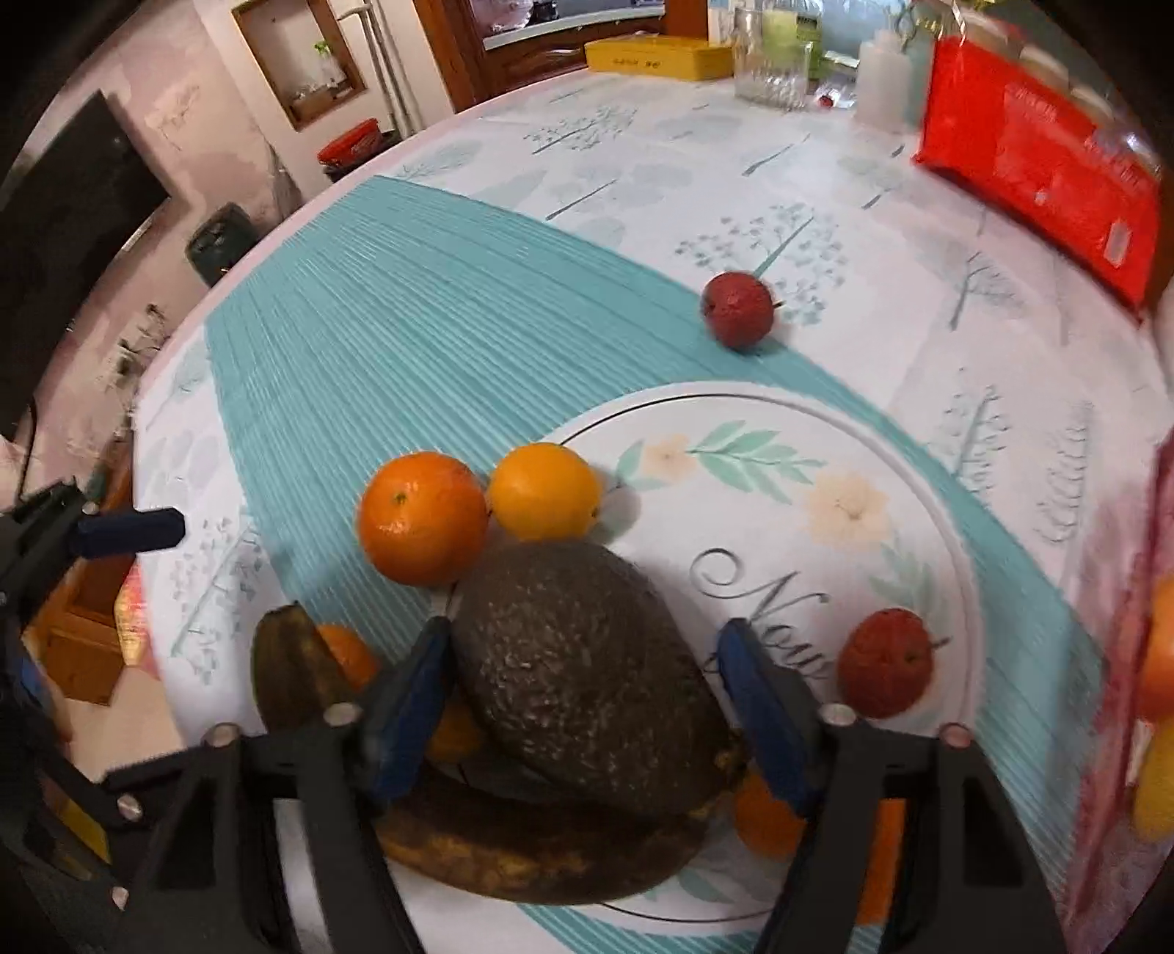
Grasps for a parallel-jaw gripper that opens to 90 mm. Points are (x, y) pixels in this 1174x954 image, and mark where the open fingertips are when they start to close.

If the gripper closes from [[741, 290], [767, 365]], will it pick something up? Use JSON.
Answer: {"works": true}

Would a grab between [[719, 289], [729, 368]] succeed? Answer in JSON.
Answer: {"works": true}

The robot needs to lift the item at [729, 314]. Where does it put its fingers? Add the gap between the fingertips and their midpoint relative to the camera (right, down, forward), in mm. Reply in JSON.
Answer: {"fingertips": [[679, 280], [800, 379]], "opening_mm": 73, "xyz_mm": [62, -76, 169]}

